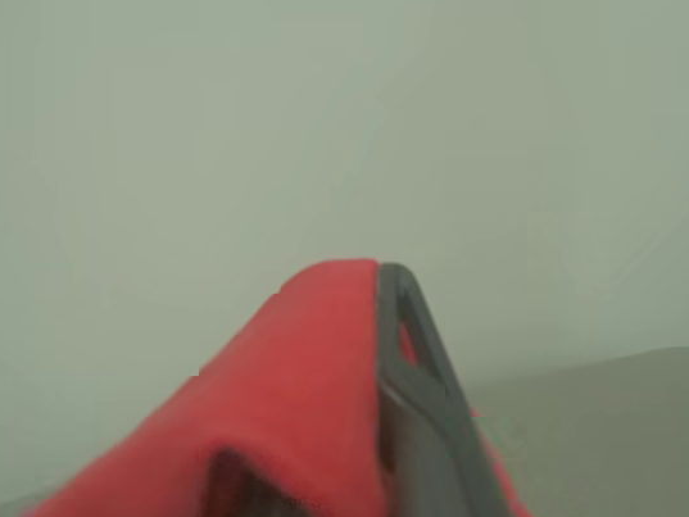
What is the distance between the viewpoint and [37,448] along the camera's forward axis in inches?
29.11

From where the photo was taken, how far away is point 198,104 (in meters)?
0.685

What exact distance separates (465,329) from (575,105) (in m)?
0.366

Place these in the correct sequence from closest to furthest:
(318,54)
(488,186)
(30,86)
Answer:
(30,86) → (318,54) → (488,186)

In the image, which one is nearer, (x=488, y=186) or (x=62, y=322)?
(x=62, y=322)

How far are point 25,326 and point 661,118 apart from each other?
944 mm

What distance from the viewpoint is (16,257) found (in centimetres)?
66.3

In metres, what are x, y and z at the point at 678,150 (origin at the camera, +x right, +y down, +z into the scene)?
(0.546, -0.177, 1.009)

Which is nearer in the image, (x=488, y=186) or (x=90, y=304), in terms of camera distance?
(x=90, y=304)

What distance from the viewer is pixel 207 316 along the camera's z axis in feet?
2.553

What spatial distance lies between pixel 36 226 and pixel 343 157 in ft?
1.153

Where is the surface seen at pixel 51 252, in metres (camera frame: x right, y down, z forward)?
(-0.312, -0.007, 0.676)

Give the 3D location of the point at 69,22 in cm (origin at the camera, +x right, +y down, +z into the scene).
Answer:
(-26.8, -23.0, 60.8)

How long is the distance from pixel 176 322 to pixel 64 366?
12.9 centimetres

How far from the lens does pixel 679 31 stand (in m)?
0.912

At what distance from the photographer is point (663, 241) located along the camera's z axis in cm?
108.1

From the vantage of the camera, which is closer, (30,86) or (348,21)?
(30,86)

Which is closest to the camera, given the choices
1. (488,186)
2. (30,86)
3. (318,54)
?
(30,86)

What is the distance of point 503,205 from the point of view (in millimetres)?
906

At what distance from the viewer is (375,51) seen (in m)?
0.745

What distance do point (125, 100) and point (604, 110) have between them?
67.8cm

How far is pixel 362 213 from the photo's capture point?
0.816m

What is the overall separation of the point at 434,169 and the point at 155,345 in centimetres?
41.7
